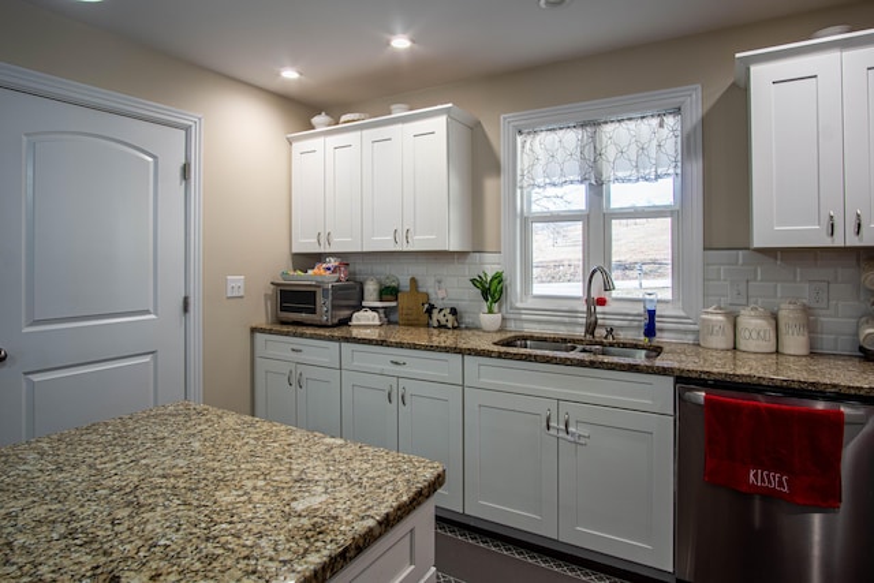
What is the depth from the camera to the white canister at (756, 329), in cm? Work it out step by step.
Edge pixels: (756, 305), (756, 353)
Actual size parallel to the image plane ~ 21.7 cm
Size in pixels = 353 - 305 = 48 px
Focal length ~ 520 px
Distance from the camera = focal length * actual size / size in pixels = 520 * 21.7 / 48 = 235.1 cm
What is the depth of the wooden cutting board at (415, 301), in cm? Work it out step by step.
Edge pixels: (414, 276), (412, 326)
Actual size parallel to the image plane ~ 32.9 cm
Size in pixels = sqrt((414 - 412)**2 + (326 - 276)**2) = 50 px
Distance from the camera = focal length * actual size / size in pixels = 520 * 32.9 / 50 = 342.2 cm
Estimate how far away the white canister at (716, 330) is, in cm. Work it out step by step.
Edge pixels: (716, 305), (716, 349)
Actual size parallel to the image plane ~ 20.9 cm
Size in pixels = 349 - 305 = 44 px
Distance from the camera = focal length * actual size / size in pixels = 520 * 20.9 / 44 = 247.0 cm
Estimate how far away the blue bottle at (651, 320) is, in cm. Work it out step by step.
Edge pixels: (650, 292), (649, 342)
Actual size parallel to the image plane ~ 25.2 cm
Size in pixels = sqrt((650 - 649)**2 + (342 - 292)**2) = 50 px
Distance from the camera = focal length * actual size / size in pixels = 520 * 25.2 / 50 = 262.1 cm
